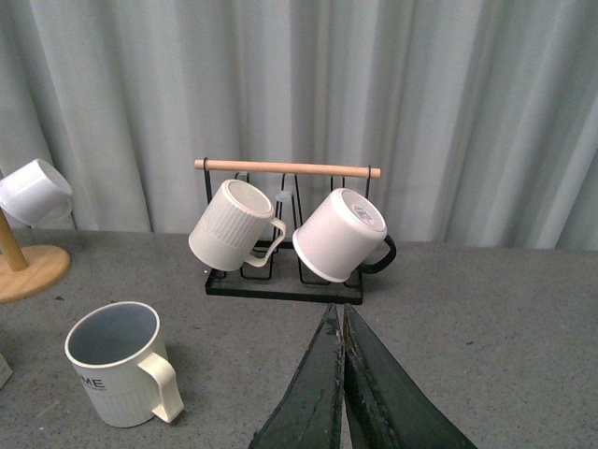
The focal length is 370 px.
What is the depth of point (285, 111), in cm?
57.9
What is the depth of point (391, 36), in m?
0.54
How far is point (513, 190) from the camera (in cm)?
62.9
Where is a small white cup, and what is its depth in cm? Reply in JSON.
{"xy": [346, 228], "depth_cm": 43.3}
